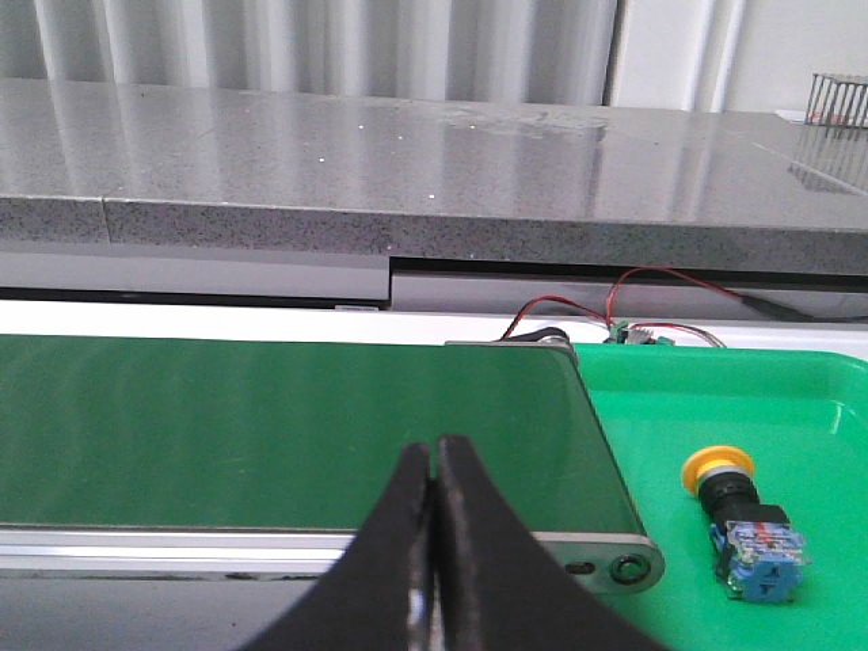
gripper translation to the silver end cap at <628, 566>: right by 7.3 centimeters; down by 11.4 centimeters; forward by 11.3 centimeters
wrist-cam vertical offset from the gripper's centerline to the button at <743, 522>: down by 13.8 centimeters
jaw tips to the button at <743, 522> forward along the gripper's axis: 17.0 centimeters
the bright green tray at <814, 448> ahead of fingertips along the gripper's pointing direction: 27.4 centimeters
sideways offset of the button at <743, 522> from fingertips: right by 14.7 centimeters
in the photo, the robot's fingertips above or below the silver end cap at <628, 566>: above
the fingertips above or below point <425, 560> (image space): above
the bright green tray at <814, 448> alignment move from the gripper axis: right by 23.9 centimeters; down by 16.2 centimeters
